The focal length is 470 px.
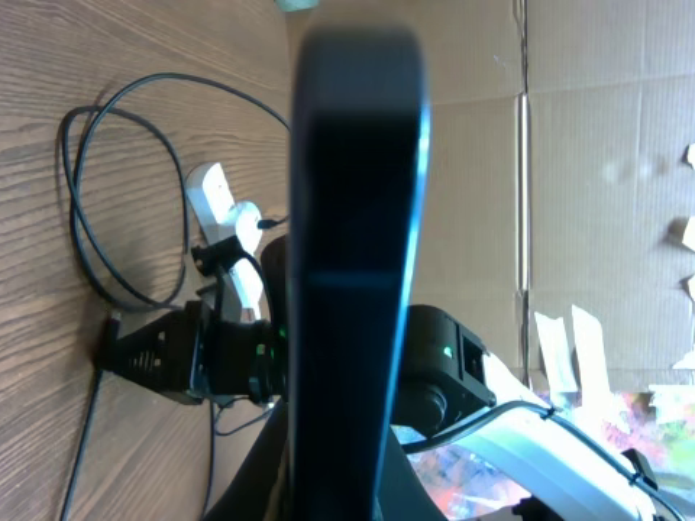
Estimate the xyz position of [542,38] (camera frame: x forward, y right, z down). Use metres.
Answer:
(0.897, 0.358, -0.411)

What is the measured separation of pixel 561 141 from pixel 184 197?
0.737 m

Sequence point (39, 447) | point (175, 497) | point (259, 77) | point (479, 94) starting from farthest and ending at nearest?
point (479, 94) > point (259, 77) > point (175, 497) > point (39, 447)

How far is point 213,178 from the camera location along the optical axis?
21.10 inches

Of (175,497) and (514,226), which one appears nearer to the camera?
(175,497)

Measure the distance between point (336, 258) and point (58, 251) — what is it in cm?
35.7

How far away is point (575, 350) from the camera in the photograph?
1.010 meters

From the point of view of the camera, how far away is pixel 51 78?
335 mm

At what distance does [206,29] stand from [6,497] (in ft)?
1.784

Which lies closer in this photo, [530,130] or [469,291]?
[530,130]

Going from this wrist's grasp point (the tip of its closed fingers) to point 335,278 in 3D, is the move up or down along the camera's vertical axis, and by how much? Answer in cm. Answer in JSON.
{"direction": "up", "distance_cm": 3.2}

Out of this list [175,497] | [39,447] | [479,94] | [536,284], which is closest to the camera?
[39,447]

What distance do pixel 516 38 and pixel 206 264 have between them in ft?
2.600

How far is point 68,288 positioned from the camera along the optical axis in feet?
1.126

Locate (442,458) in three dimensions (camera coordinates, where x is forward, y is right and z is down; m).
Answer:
(1.125, 0.221, 0.466)

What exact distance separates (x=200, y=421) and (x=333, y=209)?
21.48 inches

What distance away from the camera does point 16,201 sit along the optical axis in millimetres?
300

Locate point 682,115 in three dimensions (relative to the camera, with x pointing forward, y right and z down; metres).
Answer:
(0.895, 0.604, -0.263)

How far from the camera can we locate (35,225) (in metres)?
0.314

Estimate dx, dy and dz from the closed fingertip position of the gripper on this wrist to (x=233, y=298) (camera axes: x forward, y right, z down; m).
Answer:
(0.293, -0.087, -0.002)

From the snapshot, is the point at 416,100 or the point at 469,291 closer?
the point at 416,100

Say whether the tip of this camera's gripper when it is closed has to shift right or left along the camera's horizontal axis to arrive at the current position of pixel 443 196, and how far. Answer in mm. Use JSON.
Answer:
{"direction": "right", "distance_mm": 203}

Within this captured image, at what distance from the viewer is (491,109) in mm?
933

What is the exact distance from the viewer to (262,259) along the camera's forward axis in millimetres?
310

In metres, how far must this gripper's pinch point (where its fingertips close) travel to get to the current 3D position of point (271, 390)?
0.253

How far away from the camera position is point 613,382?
101.4 centimetres

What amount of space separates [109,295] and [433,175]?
72.9 cm
